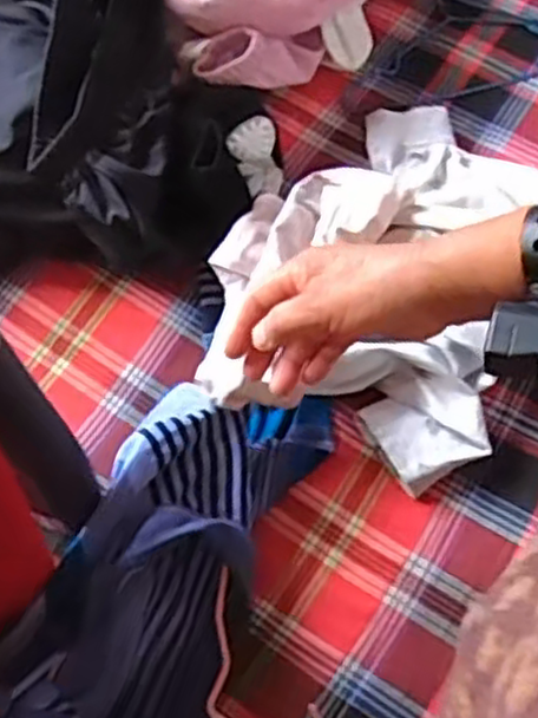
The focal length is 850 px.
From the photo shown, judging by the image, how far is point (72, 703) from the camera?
1.982ft

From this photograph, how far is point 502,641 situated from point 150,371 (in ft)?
1.347

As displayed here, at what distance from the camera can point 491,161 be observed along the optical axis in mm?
795

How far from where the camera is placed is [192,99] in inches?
30.82

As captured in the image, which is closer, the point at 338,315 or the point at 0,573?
the point at 338,315

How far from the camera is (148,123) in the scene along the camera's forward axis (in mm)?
718

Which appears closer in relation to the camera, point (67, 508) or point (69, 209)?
point (67, 508)

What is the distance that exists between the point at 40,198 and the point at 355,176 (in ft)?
0.875

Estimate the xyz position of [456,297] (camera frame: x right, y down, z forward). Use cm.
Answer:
(9.6, -3.2, 44.9)

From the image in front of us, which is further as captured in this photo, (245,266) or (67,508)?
(245,266)

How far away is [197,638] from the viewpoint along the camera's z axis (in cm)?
66.9

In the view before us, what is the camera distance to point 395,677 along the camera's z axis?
0.654 meters

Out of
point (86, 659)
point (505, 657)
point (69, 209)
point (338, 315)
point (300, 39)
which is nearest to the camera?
point (505, 657)

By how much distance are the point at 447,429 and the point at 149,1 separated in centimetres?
46.6

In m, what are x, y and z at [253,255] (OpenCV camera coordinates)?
(-0.014, -0.087, 0.708)

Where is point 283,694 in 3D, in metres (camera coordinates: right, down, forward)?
(0.010, 0.253, 0.650)

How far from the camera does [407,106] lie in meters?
0.842

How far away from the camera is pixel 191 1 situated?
0.752 m

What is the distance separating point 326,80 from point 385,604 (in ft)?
1.666

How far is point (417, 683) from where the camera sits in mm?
651

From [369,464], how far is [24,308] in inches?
13.26

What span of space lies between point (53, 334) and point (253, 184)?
0.223 meters

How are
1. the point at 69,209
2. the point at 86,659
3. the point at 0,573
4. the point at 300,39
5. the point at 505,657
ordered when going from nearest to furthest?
the point at 505,657
the point at 0,573
the point at 86,659
the point at 69,209
the point at 300,39
